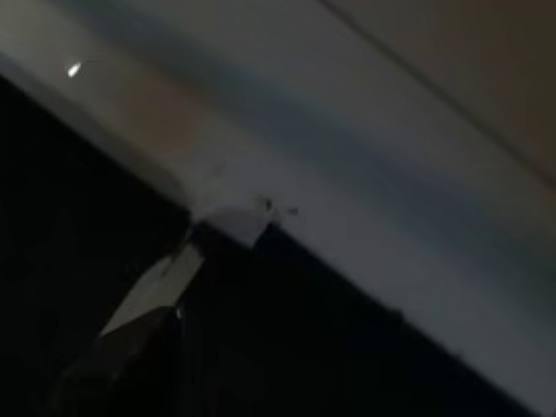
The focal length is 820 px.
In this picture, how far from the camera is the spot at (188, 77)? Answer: 26.9 inches
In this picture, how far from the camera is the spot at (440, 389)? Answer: 27.4 inches
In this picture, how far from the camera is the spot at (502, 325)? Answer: 27.9 inches
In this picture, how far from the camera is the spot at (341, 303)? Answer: 27.2 inches
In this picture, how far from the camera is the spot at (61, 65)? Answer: 26.4 inches
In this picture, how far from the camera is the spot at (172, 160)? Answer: 26.7 inches
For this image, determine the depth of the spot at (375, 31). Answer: 28.0 inches
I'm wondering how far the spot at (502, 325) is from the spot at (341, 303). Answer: 5.8 inches
